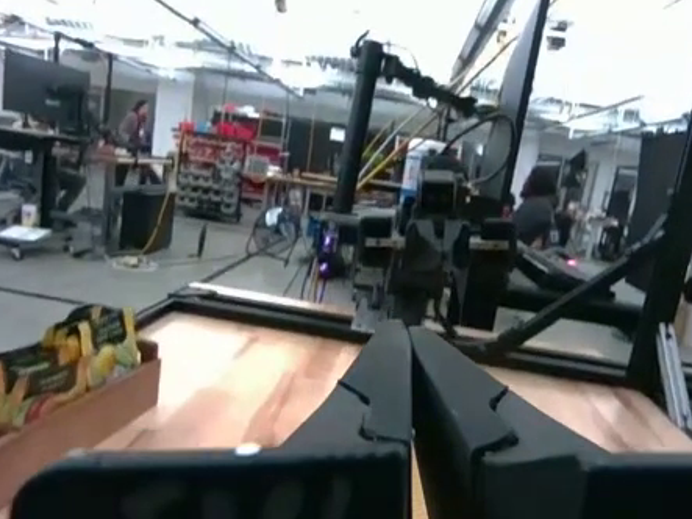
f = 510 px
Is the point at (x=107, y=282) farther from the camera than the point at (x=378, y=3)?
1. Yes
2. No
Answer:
2
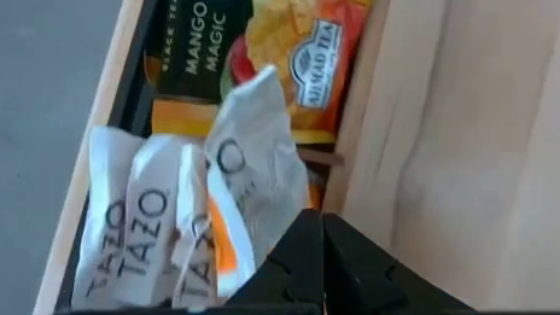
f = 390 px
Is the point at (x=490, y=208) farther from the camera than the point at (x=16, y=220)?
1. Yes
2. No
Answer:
2
